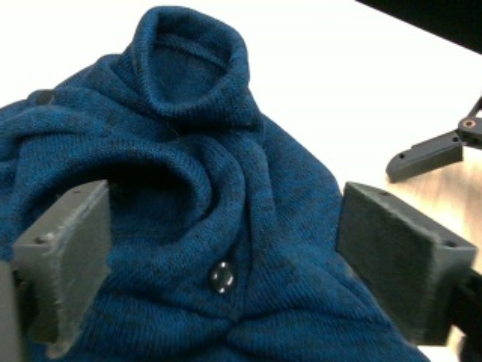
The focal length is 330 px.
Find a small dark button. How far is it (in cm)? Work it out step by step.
Pixel: (222, 278)
Endpoints: (222, 261), (222, 293)
Size in the image = 293 - 261 = 32 px
Physical size: about 1.2 cm
Depth = focal length * physical size / size in the image = 330 * 1.2 / 32 = 12.4 cm
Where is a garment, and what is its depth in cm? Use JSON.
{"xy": [178, 196], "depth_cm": 14.8}
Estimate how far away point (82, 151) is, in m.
0.140
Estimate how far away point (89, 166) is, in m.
0.138
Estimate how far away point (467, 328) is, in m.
0.065
